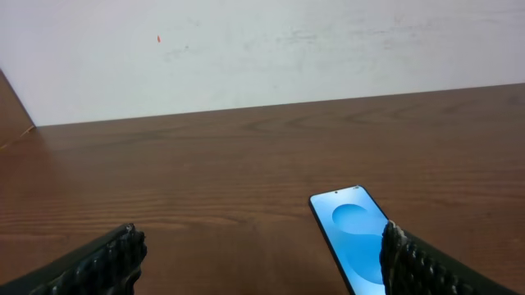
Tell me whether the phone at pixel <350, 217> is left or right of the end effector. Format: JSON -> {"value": "right"}
